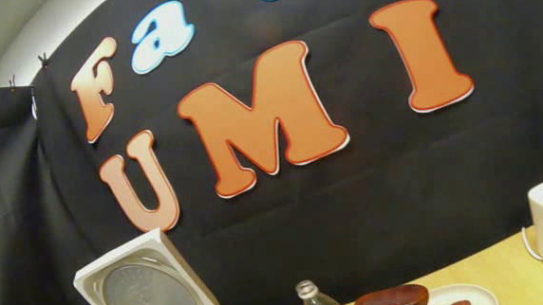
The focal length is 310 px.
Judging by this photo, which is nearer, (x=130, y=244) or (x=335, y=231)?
(x=130, y=244)

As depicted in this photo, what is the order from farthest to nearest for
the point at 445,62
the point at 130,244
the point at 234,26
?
1. the point at 234,26
2. the point at 445,62
3. the point at 130,244

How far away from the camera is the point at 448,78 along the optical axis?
1.844 feet

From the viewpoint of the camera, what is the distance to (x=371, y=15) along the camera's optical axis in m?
0.603

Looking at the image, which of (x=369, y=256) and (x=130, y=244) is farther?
(x=369, y=256)

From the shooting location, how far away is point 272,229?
728 millimetres

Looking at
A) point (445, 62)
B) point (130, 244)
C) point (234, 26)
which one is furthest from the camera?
point (234, 26)

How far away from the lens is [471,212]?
56.9 cm

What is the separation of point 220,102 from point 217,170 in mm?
183

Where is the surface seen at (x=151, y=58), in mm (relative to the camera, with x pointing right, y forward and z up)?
(-374, 808, 305)

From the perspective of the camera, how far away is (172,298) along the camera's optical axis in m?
0.440

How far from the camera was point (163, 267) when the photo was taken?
1.425ft

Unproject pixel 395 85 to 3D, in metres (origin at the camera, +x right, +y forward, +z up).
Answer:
(0.255, 0.602, 0.168)

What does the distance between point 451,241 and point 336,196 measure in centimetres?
30.0

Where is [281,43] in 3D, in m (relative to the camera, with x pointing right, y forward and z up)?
(0.006, 0.674, 0.286)

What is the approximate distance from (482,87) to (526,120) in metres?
0.140

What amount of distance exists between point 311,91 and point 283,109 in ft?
0.256

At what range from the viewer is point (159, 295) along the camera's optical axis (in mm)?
438

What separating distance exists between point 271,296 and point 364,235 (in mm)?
335

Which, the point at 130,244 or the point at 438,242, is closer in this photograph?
the point at 130,244

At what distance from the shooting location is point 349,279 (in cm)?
68.0

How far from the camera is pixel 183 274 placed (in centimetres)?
43.6

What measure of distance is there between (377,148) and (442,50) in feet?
0.961
